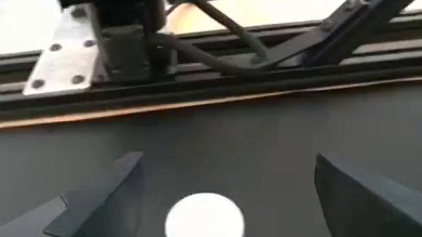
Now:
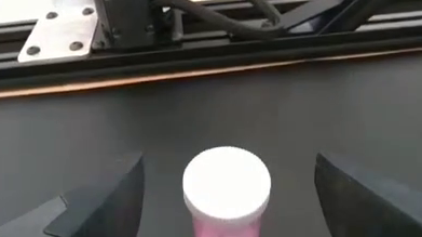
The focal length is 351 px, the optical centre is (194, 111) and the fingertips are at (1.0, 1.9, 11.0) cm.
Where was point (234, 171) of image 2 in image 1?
[211, 217]
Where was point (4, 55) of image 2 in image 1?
[10, 86]
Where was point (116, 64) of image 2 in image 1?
[115, 96]
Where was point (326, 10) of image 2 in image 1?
[310, 46]
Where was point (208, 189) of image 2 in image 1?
[189, 233]
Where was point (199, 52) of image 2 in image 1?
[192, 85]
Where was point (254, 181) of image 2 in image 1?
[229, 224]
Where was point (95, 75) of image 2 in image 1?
[96, 106]
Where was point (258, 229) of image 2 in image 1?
out of view
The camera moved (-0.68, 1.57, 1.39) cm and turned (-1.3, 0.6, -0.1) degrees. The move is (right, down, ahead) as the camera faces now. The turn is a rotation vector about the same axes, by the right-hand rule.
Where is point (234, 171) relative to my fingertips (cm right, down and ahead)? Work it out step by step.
In image 1: (211, 217)
Lens distortion: small
Corrected for the turn = (211, 217) rotated by (1.3, -0.6, 0.1) degrees = (207, 208)
Parallax in y = 208 − 171 = 37 px
Pixels from centre = 208 − 111 = 97 px
Depth = (focal length × move down − pixels from centre × move ahead) / parallax = (351 × 1.57 − 97 × 1.39) / 37 = (551.07 − 134.83) / 37 = 416.24 / 37 = 11.2 cm
Right of the camera = (x − centre x) × depth / focal length = (234 − 194) × 11.2 / 351 = 1.3 cm
Down from the camera = (y − centre y) × depth / focal length = (171 − 111) × 11.2 / 351 = 1.9 cm
From the fingertips = (right, down, depth) − fingertips = (1.3, 1.9, 11.2) − (1.0, 1.9, 11.0) = (0.3, 0.0, 0.2) cm
Between the fingers? yes
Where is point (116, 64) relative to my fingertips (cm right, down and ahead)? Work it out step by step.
In image 1: (115, 96)
Lens distortion: small
Corrected for the turn = (115, 96) rotated by (1.3, -0.6, 0.1) degrees = (111, 88)
Parallax in y = 88 − 64 = 24 px
Pixels from centre = 88 − 111 = -23 px
Depth = (focal length × move down − pixels from centre × move ahead) / parallax = (351 × 1.57 − (-23) × 1.39) / 24 = (551.07 − (-31.97)) / 24 = 583.04 / 24 = 24.3 cm
Right of the camera = (x − centre x) × depth / focal length = (116 − 194) × 24.3 / 351 = -5.4 cm
Down from the camera = (y − centre y) × depth / focal length = (64 − 111) × 24.3 / 351 = -3.3 cm
From the fingertips = (right, down, depth) − fingertips = (-5.4, -3.3, 24.3) − (1.0, 1.9, 11.0) = (-6.4, -5.2, 13.3) cm
Between the fingers? no
